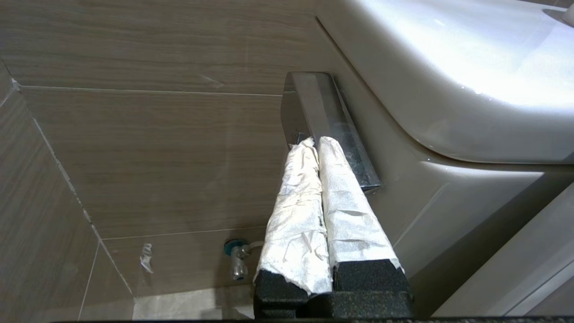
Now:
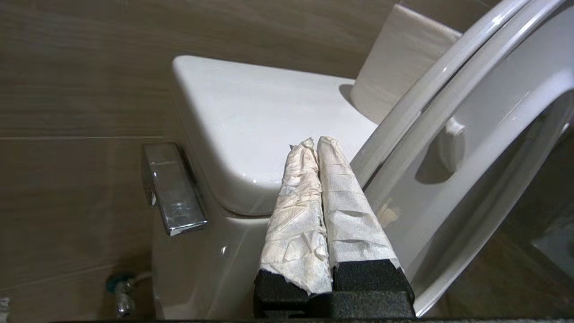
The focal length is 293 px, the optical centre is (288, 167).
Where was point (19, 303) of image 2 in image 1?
[157, 252]
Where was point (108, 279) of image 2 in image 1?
[226, 242]
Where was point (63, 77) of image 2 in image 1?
[197, 25]
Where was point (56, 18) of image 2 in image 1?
out of view
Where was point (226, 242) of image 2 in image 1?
[409, 200]
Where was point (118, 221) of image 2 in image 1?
[237, 185]
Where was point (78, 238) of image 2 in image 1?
[203, 199]
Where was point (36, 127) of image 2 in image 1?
[173, 81]
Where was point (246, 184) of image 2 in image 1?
[472, 102]
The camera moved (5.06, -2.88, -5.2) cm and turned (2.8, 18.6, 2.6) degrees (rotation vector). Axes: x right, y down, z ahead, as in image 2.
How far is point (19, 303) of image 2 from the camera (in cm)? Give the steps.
Match in image 1: (157, 252)
Lens distortion: small
With the camera's turn undone = (157, 252) rotated by (-2.8, -18.6, -2.6) degrees = (19, 301)
Parallax in y = 301 - 303 = -2 px, too small to triangulate
Depth ≈ 51.6 cm
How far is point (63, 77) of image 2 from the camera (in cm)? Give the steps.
Match in image 1: (197, 25)
Lens distortion: small
With the camera's turn undone = (197, 25) rotated by (-2.8, -18.6, -2.6) degrees = (73, 26)
Parallax in y = 26 - 77 = -51 px
Pixels from centre = 26 - 167 = -141 px
Depth = (focal length · move down - pixels from centre · move ahead) / parallax = (293 · (-2.88) - (-141) · (-5.2)) / (-51) = (-843.84 - 733.2) / (-51) = -1577.04 / (-51) = 30.9 cm
